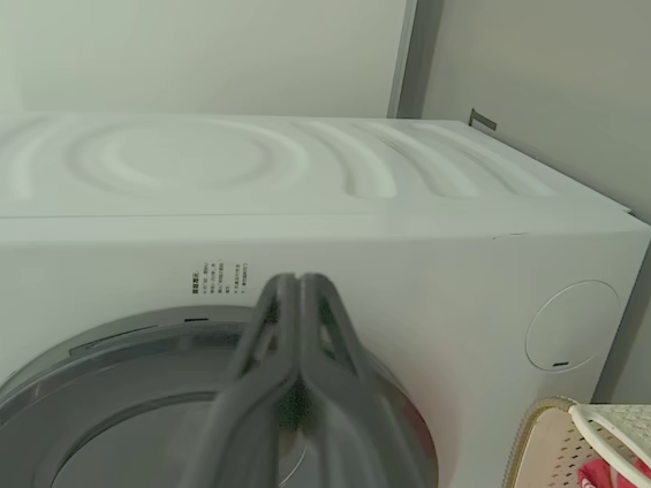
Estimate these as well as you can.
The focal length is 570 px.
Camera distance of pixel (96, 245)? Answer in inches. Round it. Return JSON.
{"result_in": 13}
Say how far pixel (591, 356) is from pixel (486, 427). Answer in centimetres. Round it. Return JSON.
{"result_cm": 11}
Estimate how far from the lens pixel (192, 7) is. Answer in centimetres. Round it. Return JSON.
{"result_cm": 77}
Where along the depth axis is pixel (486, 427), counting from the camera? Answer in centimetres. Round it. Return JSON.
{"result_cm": 53}
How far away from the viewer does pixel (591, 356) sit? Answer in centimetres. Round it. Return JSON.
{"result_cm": 51}
